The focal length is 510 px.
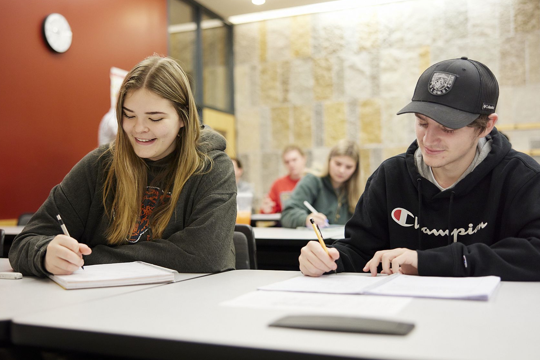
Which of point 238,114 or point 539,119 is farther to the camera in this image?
point 238,114

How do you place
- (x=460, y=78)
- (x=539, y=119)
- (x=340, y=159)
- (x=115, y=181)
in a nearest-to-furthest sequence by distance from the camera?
(x=460, y=78) < (x=115, y=181) < (x=340, y=159) < (x=539, y=119)

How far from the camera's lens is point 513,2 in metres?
5.49

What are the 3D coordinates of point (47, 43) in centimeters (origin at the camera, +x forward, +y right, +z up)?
(377, -166, 101)

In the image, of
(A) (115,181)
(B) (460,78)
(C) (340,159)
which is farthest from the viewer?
(C) (340,159)

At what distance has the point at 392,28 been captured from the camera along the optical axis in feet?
19.4

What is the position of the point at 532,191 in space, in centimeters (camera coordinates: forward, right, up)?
(125, 65, -3)

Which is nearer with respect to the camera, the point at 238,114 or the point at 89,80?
the point at 89,80

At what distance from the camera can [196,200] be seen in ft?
4.97

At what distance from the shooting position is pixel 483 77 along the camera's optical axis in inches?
51.8

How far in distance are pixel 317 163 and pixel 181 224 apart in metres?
4.72

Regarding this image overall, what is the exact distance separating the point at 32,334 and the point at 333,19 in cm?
590

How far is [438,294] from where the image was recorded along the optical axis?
93 cm

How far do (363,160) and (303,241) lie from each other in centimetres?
384

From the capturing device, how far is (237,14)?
6.40 metres

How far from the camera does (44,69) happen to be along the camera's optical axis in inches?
148

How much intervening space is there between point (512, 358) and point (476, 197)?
0.89m

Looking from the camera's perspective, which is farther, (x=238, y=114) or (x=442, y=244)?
(x=238, y=114)

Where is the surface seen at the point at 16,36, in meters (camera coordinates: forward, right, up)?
(3.53, -1.77, 1.00)

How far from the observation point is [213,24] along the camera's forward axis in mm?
6358

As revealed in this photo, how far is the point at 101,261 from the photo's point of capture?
1.44 meters

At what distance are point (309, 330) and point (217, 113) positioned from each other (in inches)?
224

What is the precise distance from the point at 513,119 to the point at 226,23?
3.64 meters
